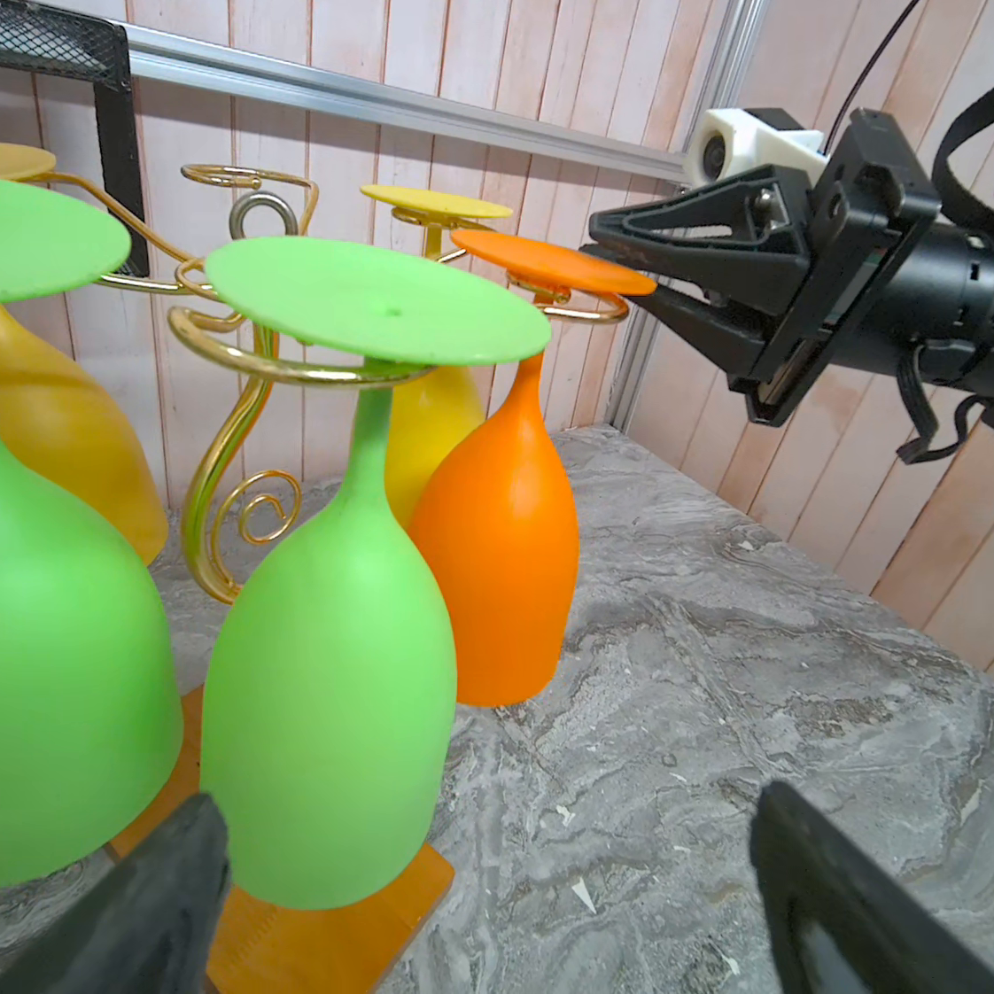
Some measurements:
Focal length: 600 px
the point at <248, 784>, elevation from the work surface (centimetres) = 22
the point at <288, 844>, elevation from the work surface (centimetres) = 21
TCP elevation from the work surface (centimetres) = 29
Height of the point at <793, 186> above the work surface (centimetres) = 38
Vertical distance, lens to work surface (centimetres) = 38
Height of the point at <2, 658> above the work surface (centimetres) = 25
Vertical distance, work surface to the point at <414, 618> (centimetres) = 27
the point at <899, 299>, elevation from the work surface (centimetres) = 35
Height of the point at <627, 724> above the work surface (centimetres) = 0
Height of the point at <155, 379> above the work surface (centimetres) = 12
